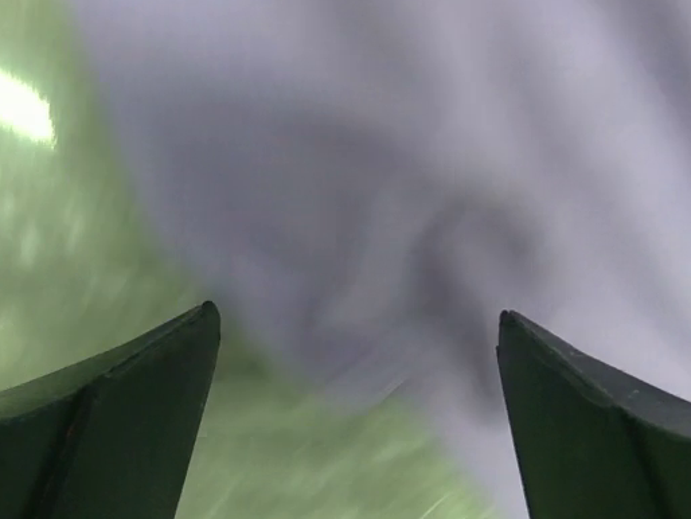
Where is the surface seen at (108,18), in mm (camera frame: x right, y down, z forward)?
(-59, -60, 134)

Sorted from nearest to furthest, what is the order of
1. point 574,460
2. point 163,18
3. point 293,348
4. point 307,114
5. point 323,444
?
point 574,460 < point 163,18 < point 307,114 < point 293,348 < point 323,444

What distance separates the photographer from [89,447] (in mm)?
86

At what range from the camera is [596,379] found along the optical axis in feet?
0.299

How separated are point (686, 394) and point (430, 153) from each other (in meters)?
0.222

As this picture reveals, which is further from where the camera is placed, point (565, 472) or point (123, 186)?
point (123, 186)

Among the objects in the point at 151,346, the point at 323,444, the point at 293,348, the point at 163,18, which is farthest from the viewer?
the point at 323,444

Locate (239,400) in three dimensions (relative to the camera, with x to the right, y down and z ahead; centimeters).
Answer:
(-3.8, 5.1, 19.5)

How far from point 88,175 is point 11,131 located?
2.0 cm

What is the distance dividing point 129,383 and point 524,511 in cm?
25.5

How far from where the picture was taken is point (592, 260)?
8.51 inches

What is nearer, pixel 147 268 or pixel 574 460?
pixel 574 460

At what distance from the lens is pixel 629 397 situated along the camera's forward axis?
8.3cm

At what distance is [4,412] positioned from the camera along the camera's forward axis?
7.8cm

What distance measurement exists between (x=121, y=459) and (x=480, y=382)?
0.166 metres

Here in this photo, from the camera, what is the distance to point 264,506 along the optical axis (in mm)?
221

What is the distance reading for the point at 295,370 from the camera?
19.6cm

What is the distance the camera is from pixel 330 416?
8.28 inches

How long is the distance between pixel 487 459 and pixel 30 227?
0.214 m

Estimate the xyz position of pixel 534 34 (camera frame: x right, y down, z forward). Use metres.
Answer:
(0.062, -0.073, 0.167)

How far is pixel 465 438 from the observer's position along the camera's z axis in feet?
0.788

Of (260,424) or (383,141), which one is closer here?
(383,141)

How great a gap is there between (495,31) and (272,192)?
8.7 cm
